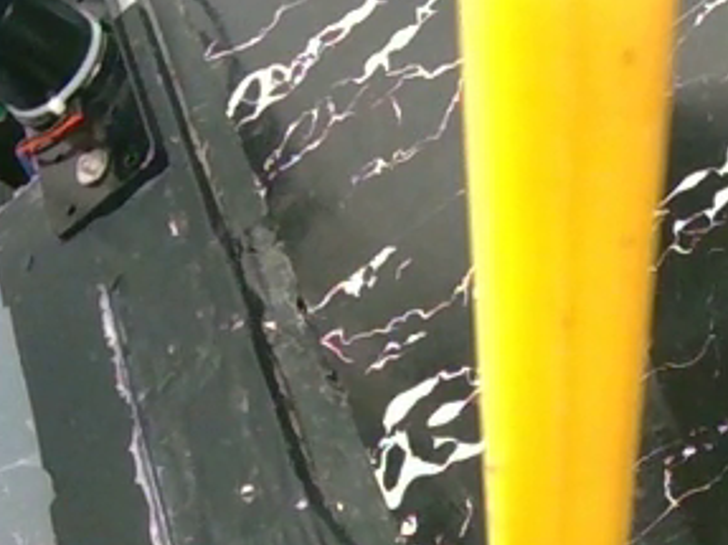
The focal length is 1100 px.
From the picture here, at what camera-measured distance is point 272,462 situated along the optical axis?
439 millimetres

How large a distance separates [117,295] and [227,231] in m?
0.065

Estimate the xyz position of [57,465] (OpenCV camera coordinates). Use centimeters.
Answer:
(-13.3, 8.7, 51.4)

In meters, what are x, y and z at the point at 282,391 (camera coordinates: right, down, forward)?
(-0.031, 0.048, 0.452)

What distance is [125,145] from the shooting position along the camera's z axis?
0.582m

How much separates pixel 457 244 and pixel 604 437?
372mm

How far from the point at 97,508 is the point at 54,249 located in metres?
0.153

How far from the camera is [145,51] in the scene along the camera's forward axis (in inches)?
24.06

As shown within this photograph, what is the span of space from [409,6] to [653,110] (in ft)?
1.541

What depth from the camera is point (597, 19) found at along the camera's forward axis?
0.048m

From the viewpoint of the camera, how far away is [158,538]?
45.6 centimetres

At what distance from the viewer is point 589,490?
0.062m

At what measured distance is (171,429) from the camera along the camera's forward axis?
481mm

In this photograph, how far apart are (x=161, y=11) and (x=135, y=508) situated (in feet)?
0.909

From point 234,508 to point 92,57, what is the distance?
271 mm

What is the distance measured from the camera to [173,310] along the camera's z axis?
0.512 m

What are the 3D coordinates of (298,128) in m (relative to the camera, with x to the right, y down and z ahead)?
(-0.026, -0.063, 0.515)

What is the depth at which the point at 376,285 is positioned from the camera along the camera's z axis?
446 millimetres
